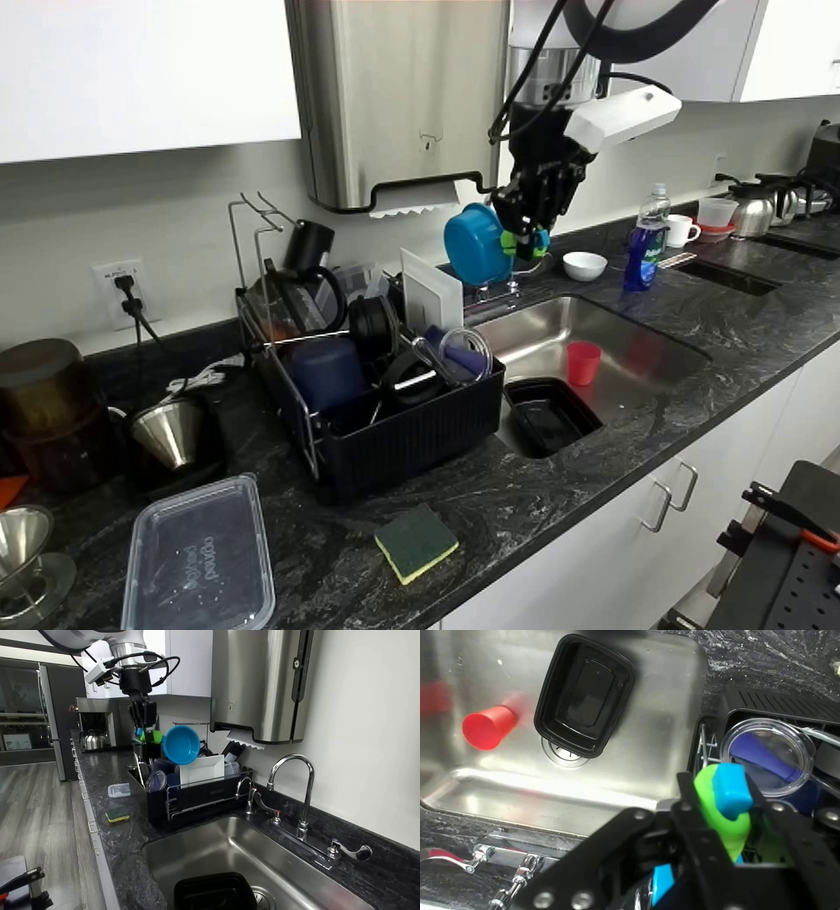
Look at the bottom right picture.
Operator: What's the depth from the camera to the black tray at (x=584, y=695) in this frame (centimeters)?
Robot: 66 cm.
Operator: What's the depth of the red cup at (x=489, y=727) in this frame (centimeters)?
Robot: 62 cm.
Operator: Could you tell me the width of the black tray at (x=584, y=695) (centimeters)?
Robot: 16 cm.
